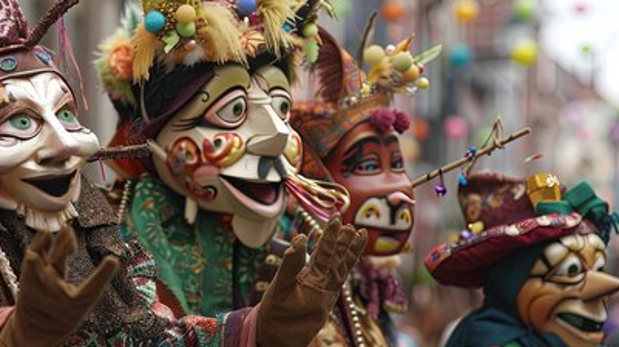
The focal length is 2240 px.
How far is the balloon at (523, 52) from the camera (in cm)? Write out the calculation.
Edges: (527, 37), (527, 67)
Real size ≈ 25.3 cm
Size in the image = 67 - 37 = 30 px
Depth = focal length * real size / size in the image = 2240 * 25.3 / 30 = 1889.1 cm
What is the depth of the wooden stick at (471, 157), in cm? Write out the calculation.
Edges: (413, 187), (528, 127)
Real size ≈ 40.8 cm
Size in the image = sqrt((528 - 413)^2 + (187 - 127)^2) = 130 px
Depth = focal length * real size / size in the image = 2240 * 40.8 / 130 = 703.0 cm
